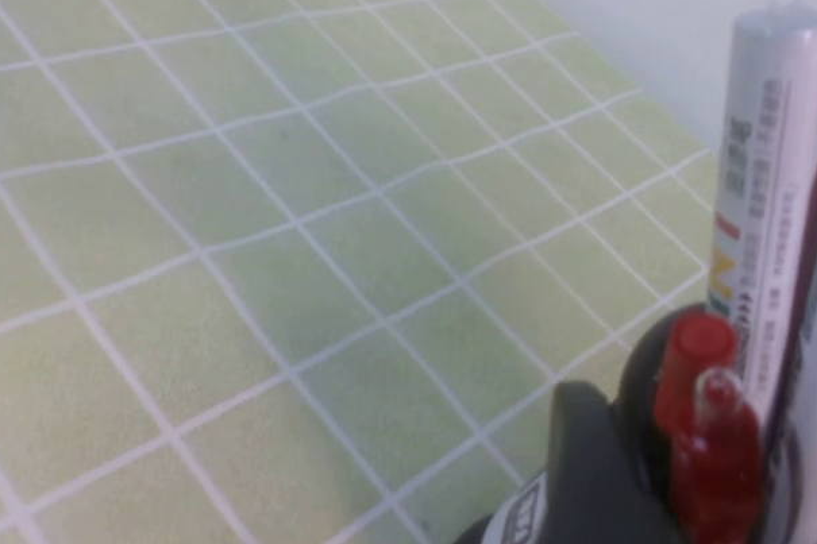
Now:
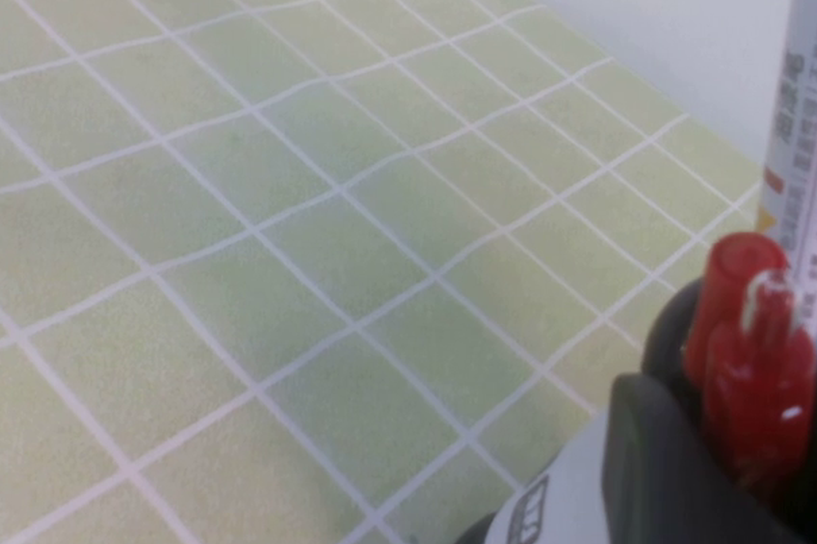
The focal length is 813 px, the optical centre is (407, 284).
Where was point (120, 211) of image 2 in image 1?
[175, 193]
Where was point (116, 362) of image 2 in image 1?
[165, 334]
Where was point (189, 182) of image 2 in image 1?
[239, 172]
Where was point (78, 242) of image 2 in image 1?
[135, 219]
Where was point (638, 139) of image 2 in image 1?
[659, 170]
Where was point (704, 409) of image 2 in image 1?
on the gripper
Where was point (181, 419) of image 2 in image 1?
[221, 392]
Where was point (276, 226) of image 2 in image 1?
[316, 221]
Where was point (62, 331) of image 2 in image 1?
[117, 300]
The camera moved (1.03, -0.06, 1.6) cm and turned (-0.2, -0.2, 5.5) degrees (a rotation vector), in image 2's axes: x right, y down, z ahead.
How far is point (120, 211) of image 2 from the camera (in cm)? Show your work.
Same point in image 1: (175, 193)
Lens distortion: small
With the camera's turn undone = (175, 193) rotated by (0.2, 0.2, -5.5) degrees = (170, 213)
Parallax in x = 170 - 120 = 50 px
Pixels from centre = 170 - 407 = -237 px
Depth = (focal length * move right - pixels from centre * move ahead) / parallax = (813 * 1.03 - (-237) * 1.6) / 50 = (837.39 - (-379.2)) / 50 = 1216.59 / 50 = 24.3 cm
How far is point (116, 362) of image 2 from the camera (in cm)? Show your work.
Same point in image 1: (165, 334)
Lens distortion: small
With the camera's turn undone = (165, 334) rotated by (0.2, 0.2, -5.5) degrees = (174, 354)
Parallax in x = 174 - 116 = 58 px
Pixels from centre = 174 - 407 = -233 px
Depth = (focal length * move right - pixels from centre * move ahead) / parallax = (813 * 1.03 - (-233) * 1.6) / 58 = (837.39 - (-372.8)) / 58 = 1210.19 / 58 = 20.9 cm
